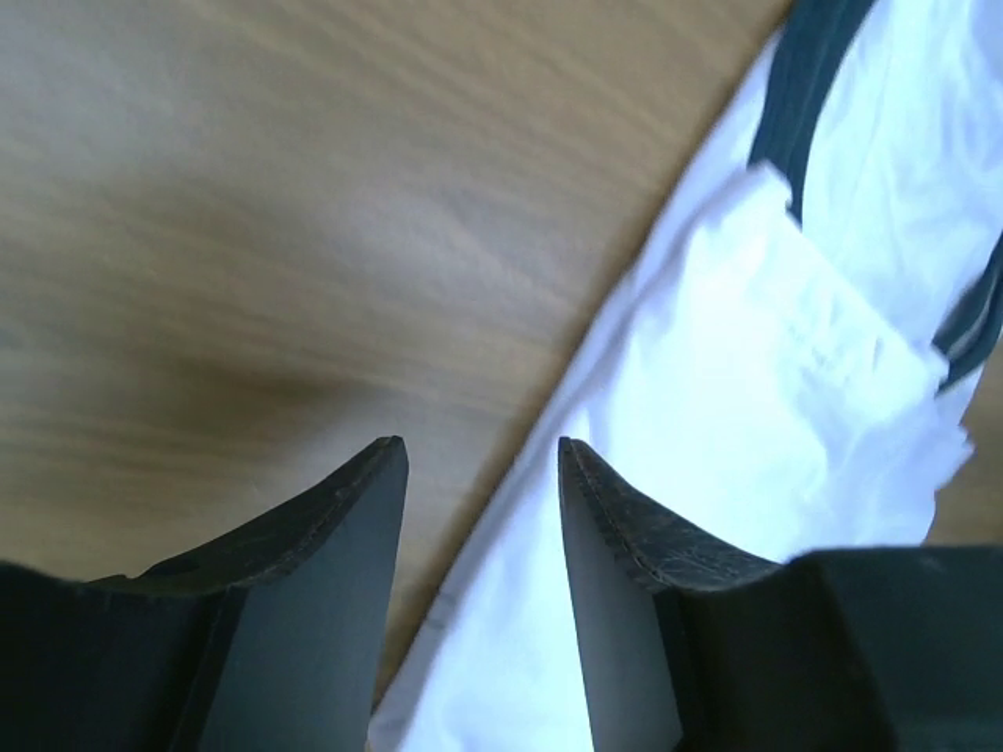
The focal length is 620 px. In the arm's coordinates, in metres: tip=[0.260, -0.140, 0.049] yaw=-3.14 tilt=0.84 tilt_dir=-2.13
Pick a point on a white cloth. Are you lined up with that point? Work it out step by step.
White cloth: at (754, 375)
Going straight down, the gripper lands at: (417, 415)
Offset right in the picture ≈ 0.131 m
Offset up in the picture ≈ 0.002 m
Picture right, in the arm's axes = (cos(yaw), sin(yaw)) = (cos(-3.14), sin(-3.14)) = (-1.000, -0.002)
Picture up, in the arm's axes = (-sin(yaw), cos(yaw)) = (0.002, -1.000)
Move = offset right × picture right + offset up × picture up = 0.131 × (-1.000, -0.002) + 0.002 × (0.002, -1.000) = (-0.131, -0.002) m
Target = tip + move = (0.260, -0.140) + (-0.131, -0.002) = (0.129, -0.142) m
Distance to move = √((-0.131)² + (-0.002)²) = 0.131 m
Lined up (within 0.02 m)? 0.131 ≥ 0.02, so no
